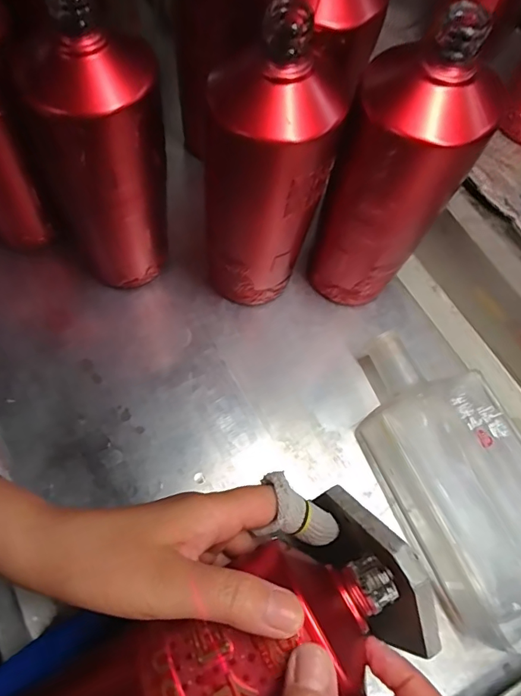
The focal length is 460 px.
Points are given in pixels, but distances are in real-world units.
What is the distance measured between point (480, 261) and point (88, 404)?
0.354 metres

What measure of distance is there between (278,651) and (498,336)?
35.0 centimetres

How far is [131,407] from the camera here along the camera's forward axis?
1.192ft

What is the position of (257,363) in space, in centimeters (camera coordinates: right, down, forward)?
(-0.5, 1.5, 39.5)

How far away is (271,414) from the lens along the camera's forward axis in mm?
377

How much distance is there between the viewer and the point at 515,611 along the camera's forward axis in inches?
11.53

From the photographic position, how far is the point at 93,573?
0.183 m

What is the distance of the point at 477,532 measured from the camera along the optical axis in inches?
12.31

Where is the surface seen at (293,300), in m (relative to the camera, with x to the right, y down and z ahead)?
(0.026, -0.039, 0.428)

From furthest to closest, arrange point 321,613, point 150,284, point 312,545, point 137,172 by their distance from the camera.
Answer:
point 150,284, point 137,172, point 312,545, point 321,613

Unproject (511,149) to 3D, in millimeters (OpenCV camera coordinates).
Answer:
(233, -183, 487)

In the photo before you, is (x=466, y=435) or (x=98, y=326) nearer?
(x=466, y=435)

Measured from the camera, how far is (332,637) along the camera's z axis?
215 mm

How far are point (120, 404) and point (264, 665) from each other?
8.99 inches

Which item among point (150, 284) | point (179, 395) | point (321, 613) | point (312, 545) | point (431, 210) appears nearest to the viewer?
point (321, 613)

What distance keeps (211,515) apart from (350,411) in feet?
0.644

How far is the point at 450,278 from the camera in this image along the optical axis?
18.22 inches

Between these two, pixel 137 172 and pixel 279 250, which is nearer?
pixel 137 172

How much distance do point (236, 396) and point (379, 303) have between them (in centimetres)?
15.9

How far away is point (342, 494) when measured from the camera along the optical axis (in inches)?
10.43

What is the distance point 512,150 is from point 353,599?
448 millimetres

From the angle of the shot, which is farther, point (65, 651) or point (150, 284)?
point (150, 284)

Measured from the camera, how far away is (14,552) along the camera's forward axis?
0.625ft
